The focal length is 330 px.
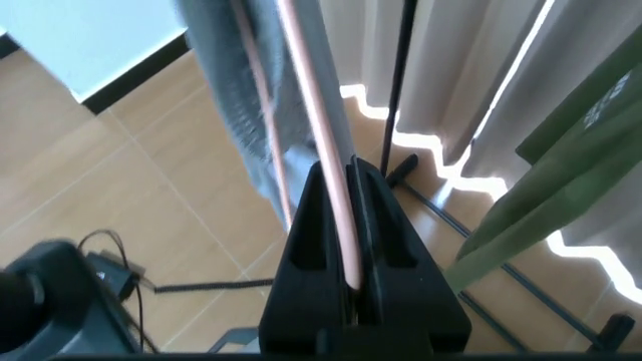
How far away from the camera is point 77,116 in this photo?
1.498 m

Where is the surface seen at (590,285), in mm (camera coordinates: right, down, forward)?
(745, 285, 885)

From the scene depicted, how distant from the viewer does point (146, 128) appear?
1.408 meters

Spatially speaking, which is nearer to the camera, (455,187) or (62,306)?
(62,306)

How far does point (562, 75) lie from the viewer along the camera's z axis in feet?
1.942

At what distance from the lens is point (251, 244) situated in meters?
1.136

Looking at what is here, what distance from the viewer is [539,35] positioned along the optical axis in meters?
0.595

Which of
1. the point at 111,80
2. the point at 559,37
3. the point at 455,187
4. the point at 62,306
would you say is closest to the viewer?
the point at 62,306

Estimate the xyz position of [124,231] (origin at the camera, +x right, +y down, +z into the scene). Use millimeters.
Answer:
(-733, 190, 1237)

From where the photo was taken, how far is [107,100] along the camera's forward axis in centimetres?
149.9

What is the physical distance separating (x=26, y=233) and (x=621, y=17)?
185.3cm

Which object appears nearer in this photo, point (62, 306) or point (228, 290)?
point (62, 306)

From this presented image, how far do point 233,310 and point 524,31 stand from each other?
1067 mm

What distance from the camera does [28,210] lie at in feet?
4.383

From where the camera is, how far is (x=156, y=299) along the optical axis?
111.6 cm

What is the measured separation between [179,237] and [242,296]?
0.334m

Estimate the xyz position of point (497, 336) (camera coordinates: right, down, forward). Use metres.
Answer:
(0.483, 0.419, 0.875)

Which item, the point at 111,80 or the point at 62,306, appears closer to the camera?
the point at 62,306

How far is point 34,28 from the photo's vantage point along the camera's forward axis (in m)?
1.205

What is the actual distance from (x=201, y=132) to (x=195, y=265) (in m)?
0.538

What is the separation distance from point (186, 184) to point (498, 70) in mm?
1097

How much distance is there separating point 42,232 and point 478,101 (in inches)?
63.78

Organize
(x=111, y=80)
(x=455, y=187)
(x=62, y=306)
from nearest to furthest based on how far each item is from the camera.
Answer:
(x=62, y=306) → (x=455, y=187) → (x=111, y=80)
